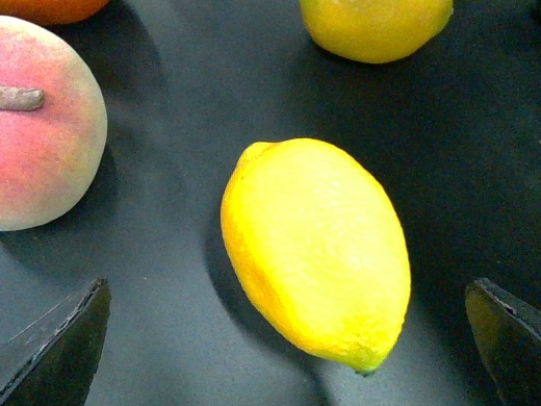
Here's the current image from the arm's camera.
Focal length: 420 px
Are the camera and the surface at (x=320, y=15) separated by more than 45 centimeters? no
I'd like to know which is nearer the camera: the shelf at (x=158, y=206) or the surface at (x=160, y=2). the shelf at (x=158, y=206)
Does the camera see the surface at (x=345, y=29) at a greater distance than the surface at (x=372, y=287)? yes
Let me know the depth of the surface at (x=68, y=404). 8.0 centimeters
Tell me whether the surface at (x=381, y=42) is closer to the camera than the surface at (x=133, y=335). no
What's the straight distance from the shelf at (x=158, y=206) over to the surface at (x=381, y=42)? 13.5 centimeters
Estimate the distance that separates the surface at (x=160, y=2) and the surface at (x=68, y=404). 21.7 centimeters
